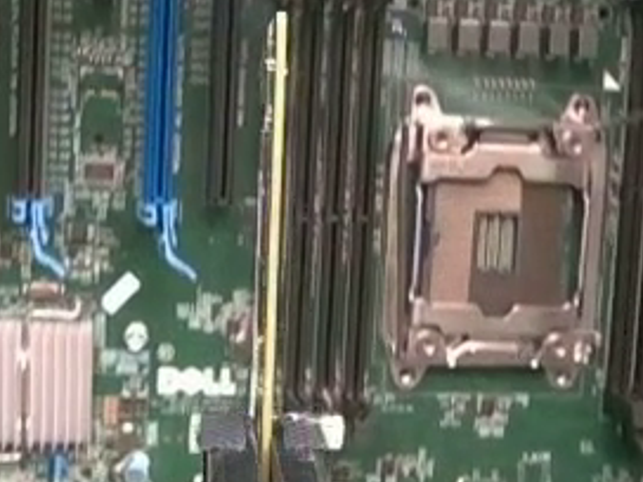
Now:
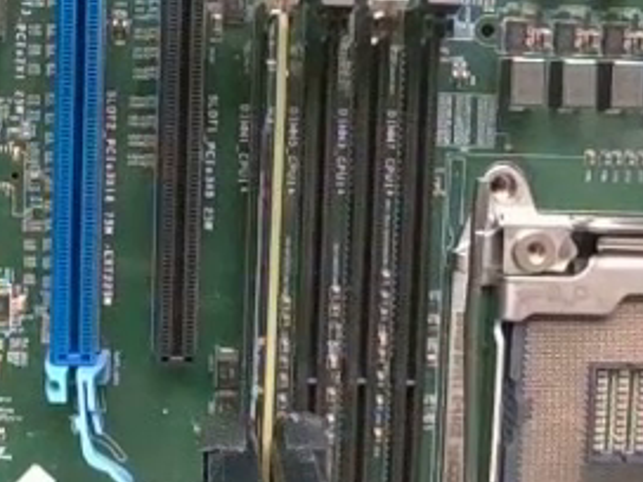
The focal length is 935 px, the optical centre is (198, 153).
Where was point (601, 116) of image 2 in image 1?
[483, 57]
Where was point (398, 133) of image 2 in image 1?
[359, 65]
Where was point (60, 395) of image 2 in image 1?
[152, 221]
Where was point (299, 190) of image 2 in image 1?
[296, 99]
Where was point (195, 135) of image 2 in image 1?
[235, 65]
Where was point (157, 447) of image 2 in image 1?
[207, 260]
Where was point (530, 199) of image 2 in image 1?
[439, 108]
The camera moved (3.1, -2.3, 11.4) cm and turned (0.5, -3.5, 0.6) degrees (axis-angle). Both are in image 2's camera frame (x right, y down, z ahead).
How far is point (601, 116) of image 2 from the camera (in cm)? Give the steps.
Match in image 1: (483, 57)
Lens distortion: small
Corrected for the turn = (483, 57) rotated by (-0.5, 3.5, -0.6) degrees = (545, 60)
Parallax in x = 545 - 601 = -56 px
Pixels from centre = 545 - 198 = 347 px
Depth = (focal length · move right - pixels from centre · move ahead) / parallax = (935 · 3.1 - 347 · 11.4) / (-56) = (2898.5 - 3955.8) / (-56) = -1057.3 / (-56) = 18.9 cm
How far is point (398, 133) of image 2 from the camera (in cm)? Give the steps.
Match in image 1: (359, 65)
Lens distortion: small
Corrected for the turn = (359, 65) rotated by (-0.5, 3.5, -0.6) degrees = (417, 70)
Parallax in y = 70 - 133 = -63 px
Pixels from centre = 70 - 153 = -83 px
Depth = (focal length · move down - pixels from centre · move ahead) / parallax = (935 · (-2.3) - (-83) · 11.4) / (-63) = (-2150.5 - (-946.2)) / (-63) = -1204.3 / (-63) = 19.1 cm
